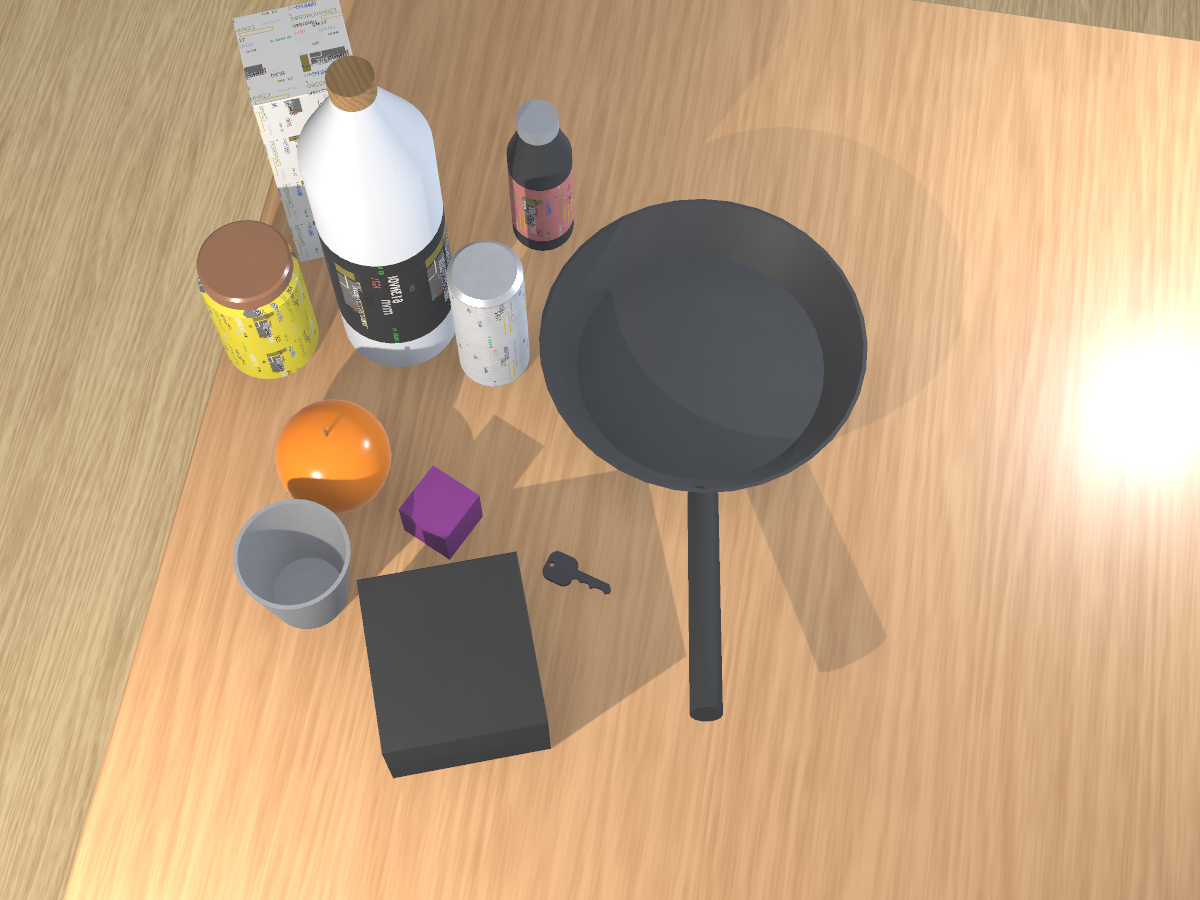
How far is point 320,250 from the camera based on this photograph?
1383 mm

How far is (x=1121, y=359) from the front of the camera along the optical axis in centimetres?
135.9

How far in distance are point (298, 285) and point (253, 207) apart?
88.5 centimetres

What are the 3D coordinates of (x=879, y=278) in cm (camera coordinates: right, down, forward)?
(21.5, -13.2, 138.6)

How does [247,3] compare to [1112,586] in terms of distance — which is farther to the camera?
[247,3]

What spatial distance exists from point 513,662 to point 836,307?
373 mm

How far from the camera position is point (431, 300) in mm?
1285

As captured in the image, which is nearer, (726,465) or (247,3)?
(726,465)

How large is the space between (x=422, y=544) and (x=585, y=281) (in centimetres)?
23.5

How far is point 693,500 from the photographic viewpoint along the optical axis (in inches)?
49.88

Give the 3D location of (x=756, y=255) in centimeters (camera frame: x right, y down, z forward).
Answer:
(12.0, -14.9, 137.8)

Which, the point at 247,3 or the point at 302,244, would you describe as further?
the point at 247,3

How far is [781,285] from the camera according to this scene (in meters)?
1.379

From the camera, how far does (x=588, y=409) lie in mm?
1338

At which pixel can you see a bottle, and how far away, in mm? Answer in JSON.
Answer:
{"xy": [379, 216], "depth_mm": 1156}

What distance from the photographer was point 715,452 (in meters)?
1.324

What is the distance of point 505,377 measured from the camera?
4.377 ft

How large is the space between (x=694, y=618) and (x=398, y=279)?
307 millimetres
